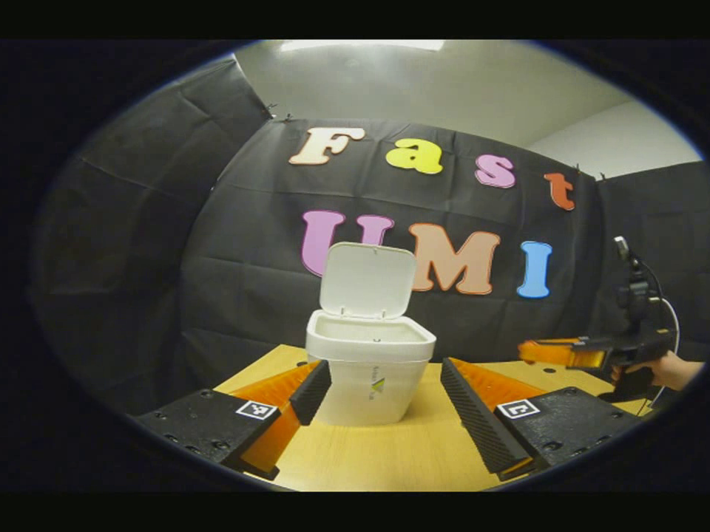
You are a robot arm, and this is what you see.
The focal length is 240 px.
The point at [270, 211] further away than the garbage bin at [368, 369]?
Yes

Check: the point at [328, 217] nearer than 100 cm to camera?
Yes

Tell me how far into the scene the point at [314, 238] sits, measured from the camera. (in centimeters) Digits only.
81.4

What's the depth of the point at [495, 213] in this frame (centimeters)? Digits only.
76.3

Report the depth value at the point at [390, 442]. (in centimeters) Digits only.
32.5

